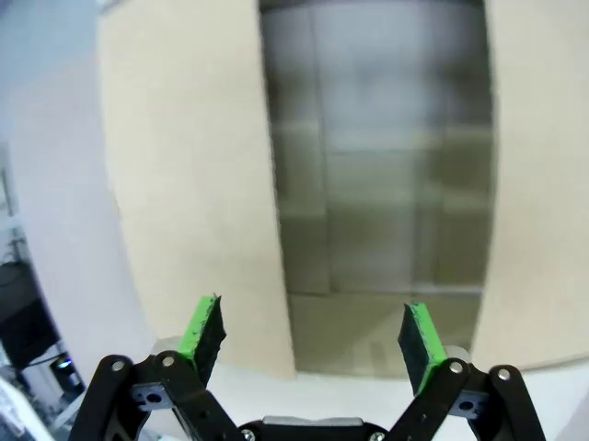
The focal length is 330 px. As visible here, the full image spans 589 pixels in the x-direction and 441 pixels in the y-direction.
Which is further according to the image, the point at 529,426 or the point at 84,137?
the point at 84,137

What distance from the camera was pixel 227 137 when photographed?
162 mm

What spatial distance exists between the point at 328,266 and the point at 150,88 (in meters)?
0.200

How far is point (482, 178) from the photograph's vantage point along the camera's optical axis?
22.9 cm

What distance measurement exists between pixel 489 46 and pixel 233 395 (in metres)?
0.455

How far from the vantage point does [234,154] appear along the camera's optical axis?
0.539 feet

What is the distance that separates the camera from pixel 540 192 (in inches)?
5.03

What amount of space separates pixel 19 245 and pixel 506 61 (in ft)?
7.876

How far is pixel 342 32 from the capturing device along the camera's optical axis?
0.736 ft

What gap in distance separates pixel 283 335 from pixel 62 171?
0.353 metres

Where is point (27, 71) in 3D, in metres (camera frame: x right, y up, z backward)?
(-0.371, 0.213, -0.319)

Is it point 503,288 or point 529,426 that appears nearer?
point 529,426

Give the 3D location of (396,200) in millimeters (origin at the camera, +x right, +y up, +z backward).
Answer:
(79, 19, -255)

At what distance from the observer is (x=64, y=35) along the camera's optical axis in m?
0.287

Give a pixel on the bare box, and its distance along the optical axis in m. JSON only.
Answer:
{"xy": [377, 184], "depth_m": 0.255}

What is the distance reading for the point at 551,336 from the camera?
14.7 centimetres

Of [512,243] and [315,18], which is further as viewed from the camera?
[315,18]

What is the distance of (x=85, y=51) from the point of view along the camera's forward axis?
0.287m
